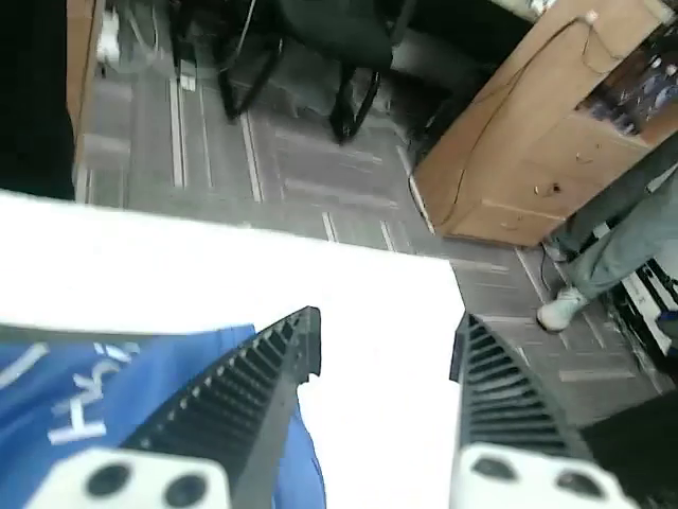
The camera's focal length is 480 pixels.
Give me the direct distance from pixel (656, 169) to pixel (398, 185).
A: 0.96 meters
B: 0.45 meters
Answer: A
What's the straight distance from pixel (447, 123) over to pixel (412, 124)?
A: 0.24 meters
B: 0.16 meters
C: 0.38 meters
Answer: B
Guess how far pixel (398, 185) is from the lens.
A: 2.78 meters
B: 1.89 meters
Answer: B
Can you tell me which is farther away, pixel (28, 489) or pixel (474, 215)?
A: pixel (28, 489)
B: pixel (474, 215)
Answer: B
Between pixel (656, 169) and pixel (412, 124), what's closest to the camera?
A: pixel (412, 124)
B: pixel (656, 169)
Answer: B
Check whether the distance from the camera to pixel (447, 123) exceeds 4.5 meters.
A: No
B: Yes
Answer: A
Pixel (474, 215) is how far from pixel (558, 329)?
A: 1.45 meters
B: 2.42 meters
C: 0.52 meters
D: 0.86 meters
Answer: C
